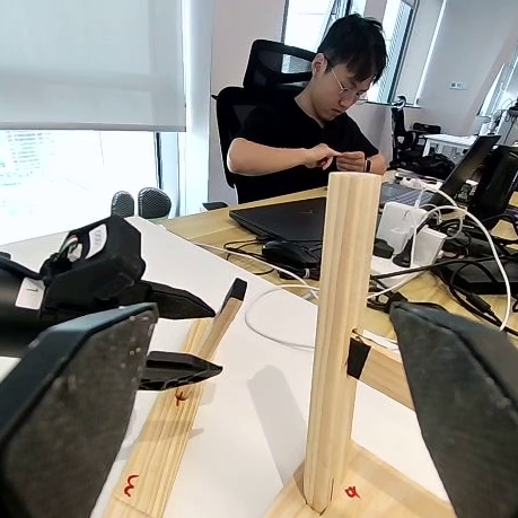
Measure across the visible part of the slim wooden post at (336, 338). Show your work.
Real size ~ 21.3 cm
Edge pixels: (316, 510), (356, 174)
Size in the image = sqrt((356 - 316)**2 + (510 - 174)**2) = 338 px
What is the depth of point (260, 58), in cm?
112.2
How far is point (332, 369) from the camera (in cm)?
20.5
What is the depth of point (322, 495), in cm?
22.6
